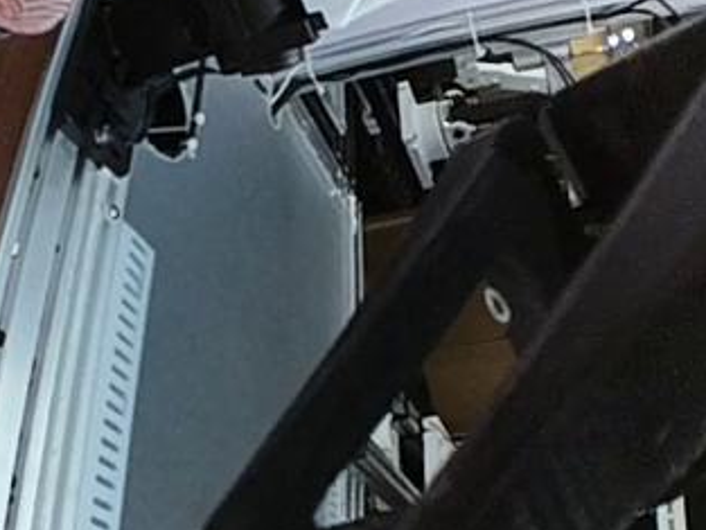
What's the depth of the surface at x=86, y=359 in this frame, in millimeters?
roughly 393mm
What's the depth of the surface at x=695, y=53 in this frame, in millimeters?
roughly 82mm
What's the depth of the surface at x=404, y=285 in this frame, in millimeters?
roughly 103mm
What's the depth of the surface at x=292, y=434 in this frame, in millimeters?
roughly 97mm
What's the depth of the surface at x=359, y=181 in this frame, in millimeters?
roughly 1089mm
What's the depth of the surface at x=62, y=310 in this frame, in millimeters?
roughly 384mm
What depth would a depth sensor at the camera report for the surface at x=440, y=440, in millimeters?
roughly 1005mm
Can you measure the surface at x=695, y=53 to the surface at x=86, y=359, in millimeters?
roughly 370mm
